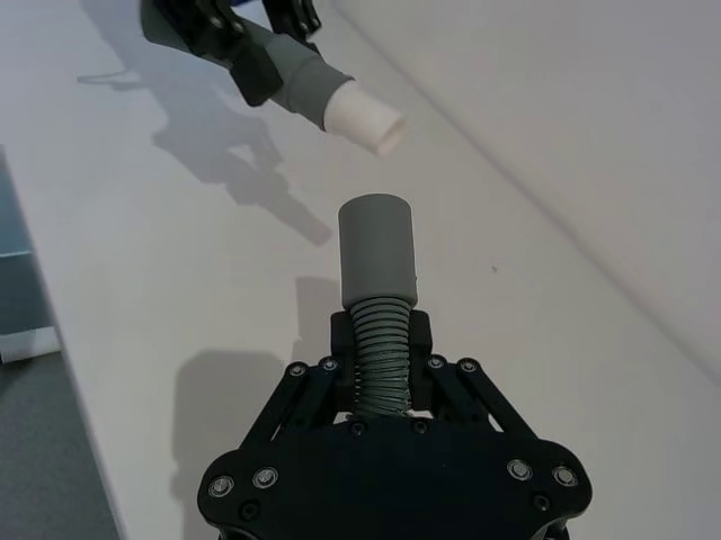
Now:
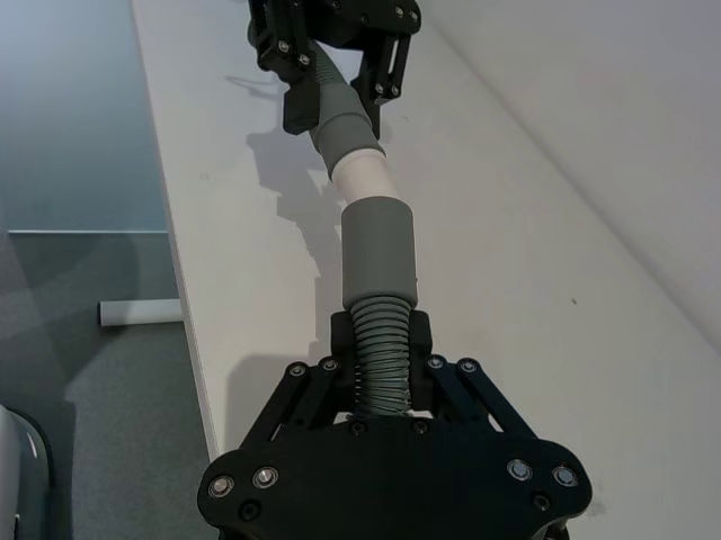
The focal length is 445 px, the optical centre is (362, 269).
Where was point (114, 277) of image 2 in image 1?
[10, 306]
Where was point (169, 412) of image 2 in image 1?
hidden
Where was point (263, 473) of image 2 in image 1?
on the gripper
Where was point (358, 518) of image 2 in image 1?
on the gripper
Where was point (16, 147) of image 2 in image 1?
out of view
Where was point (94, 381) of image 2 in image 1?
[3, 427]
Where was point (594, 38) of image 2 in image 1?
out of view
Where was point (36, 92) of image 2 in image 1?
out of view
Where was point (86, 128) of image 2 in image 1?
out of view
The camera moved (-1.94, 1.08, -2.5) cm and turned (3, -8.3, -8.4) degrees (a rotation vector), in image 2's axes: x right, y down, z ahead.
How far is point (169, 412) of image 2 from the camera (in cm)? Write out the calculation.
Same point in image 1: hidden, so can't triangulate
Depth by eye ~ 90.4 cm
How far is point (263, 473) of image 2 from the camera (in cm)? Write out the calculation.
Same point in image 1: it moves with the camera, so can't triangulate
Depth by eye ~ 10.7 cm
